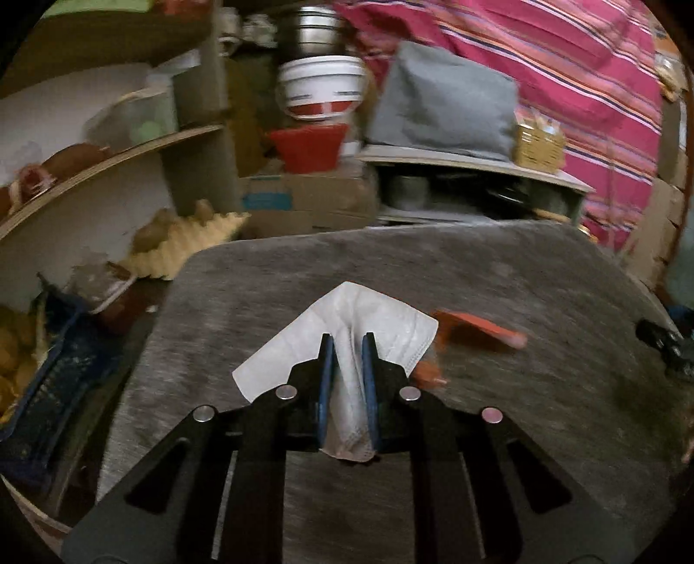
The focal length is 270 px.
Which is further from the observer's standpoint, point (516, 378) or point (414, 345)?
point (516, 378)

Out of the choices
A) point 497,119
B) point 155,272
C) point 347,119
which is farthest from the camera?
point 347,119

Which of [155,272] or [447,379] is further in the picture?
[155,272]

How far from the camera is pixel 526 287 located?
280 mm

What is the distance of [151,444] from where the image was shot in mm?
143

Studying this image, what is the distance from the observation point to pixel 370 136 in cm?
84.8

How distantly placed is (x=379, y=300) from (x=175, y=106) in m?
0.774

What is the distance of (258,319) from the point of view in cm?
26.3

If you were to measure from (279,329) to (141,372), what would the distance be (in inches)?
6.33

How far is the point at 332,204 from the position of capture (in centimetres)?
64.9

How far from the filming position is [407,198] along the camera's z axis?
0.828 meters

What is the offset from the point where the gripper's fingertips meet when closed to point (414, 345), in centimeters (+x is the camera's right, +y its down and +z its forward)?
(3.5, 0.0, 0.0)

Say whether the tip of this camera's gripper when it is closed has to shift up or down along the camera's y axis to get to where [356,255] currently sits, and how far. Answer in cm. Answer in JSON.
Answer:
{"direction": "up", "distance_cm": 6.3}

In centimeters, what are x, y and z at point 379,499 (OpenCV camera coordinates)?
(2.1, 14.2, 12.7)

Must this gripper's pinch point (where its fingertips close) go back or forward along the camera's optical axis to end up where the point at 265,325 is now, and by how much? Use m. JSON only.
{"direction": "forward", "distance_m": 0.127}

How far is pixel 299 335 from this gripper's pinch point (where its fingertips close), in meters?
0.025

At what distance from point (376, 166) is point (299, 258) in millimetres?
528

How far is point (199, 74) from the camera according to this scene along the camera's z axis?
45.8 cm

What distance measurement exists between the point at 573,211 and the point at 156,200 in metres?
1.333

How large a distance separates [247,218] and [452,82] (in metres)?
0.718

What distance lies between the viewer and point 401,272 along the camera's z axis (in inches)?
12.41

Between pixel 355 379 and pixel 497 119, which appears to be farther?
pixel 497 119

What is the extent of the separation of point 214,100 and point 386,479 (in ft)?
2.533

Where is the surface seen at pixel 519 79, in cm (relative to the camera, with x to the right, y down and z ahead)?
(69.9, -80.4, 68.8)

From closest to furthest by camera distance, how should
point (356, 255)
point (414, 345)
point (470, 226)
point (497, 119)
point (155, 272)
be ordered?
point (414, 345), point (356, 255), point (470, 226), point (155, 272), point (497, 119)

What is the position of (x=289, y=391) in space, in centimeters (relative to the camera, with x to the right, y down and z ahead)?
(-1.8, 3.5, 7.5)

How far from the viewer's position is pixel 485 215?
0.810m
